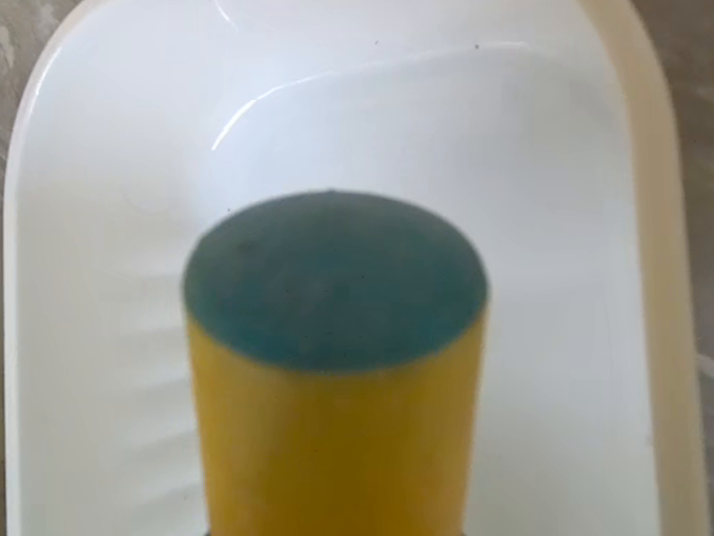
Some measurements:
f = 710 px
[request] Along the viewing direction, how far away is the spot at 342,28? In centimeters, please.
[reply] 18.1
[request] I need to know: is the spot at 508,104 over 25 cm from the camera? True or false?
[reply] false
[request] Estimate depth: the spot at 220,143. In centimeters, please.
[reply] 22.2
[request] What is the distance between the camera and the spot at 557,467? In centimeters, please.
[reply] 17.7
[request] How far into the scene is the spot at 266,52, counting from the camera? In centimeters, please.
[reply] 19.4
[request] Distance, the spot at 266,52 to the spot at 557,467? In centimeters, please.
[reply] 12.4
[request] Determine whether the spot at 407,33 is located at a distance greater than 40 cm from the camera. True or false?
[reply] false
[request] Q: distance between the spot at 407,33 and the spot at 342,28? In centimeters, please.
[reply] 1.7
